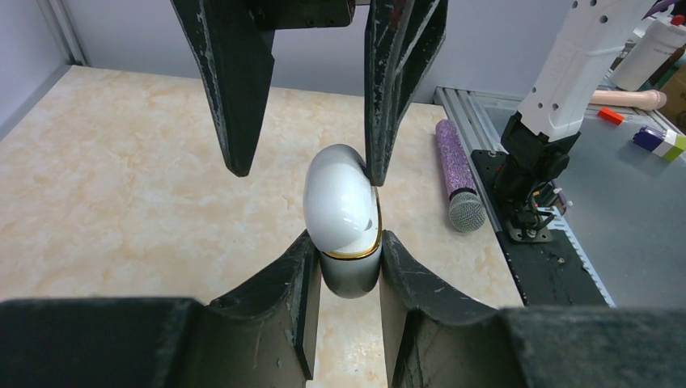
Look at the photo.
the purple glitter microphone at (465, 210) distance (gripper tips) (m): 0.370
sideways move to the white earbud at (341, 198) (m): left: 0.002
